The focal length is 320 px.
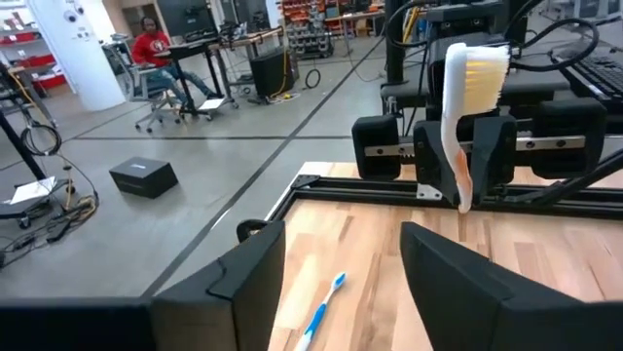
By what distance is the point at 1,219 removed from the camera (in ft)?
8.331

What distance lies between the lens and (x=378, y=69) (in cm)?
507.3

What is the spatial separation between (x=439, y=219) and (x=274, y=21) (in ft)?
17.804

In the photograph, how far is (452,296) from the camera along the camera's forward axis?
0.073 metres

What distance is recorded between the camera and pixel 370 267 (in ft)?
1.786

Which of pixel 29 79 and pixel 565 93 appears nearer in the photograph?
pixel 565 93

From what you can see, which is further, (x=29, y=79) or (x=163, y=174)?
(x=29, y=79)

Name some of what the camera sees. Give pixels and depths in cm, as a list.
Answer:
- white-orange toothbrush (455,97): 9.3 cm

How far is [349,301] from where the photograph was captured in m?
0.490

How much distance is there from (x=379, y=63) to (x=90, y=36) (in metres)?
4.514

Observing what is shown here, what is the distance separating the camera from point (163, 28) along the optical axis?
376.0 cm

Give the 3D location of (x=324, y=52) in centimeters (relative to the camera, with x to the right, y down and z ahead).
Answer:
(19.1, -232.6, 580.9)

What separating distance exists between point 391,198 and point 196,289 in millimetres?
649

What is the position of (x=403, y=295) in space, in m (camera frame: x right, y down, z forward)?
(0.137, 0.181, 0.484)

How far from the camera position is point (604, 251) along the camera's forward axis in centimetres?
49.6

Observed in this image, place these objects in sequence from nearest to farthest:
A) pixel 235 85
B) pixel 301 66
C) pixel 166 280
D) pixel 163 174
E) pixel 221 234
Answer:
pixel 166 280 → pixel 221 234 → pixel 163 174 → pixel 235 85 → pixel 301 66

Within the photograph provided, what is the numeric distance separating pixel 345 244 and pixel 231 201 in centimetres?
193.9

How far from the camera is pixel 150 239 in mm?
2159
